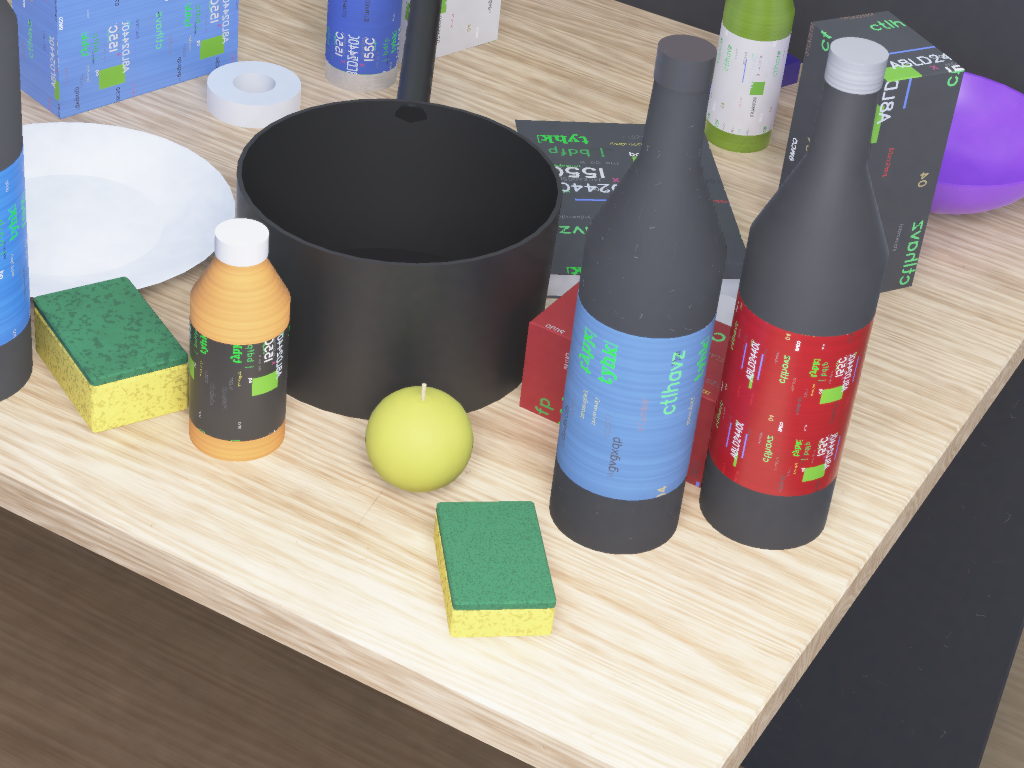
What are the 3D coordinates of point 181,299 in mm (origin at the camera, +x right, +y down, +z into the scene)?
(-214, -55, 1374)

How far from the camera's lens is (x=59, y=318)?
1273 millimetres

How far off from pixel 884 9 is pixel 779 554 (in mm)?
673

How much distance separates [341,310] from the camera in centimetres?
124.3

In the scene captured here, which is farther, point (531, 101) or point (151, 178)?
point (531, 101)

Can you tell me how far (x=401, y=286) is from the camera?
122.8cm

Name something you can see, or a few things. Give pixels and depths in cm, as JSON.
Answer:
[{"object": "bottle", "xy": [643, 326], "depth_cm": 111.6}, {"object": "sponge", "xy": [111, 354], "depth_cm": 124.8}]

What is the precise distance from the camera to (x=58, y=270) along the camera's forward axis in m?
1.380

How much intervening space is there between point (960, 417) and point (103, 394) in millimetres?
536

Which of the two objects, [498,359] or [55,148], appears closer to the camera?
[498,359]

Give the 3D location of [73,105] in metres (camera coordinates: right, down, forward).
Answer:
(-0.320, -0.203, 1.548)

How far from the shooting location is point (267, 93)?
1569 mm

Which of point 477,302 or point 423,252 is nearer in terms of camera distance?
point 477,302

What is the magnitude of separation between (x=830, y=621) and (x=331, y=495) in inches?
11.57

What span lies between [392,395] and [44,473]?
0.204m

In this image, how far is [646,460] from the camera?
1.169 meters

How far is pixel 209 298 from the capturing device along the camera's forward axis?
1.189m

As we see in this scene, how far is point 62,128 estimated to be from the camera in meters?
1.502
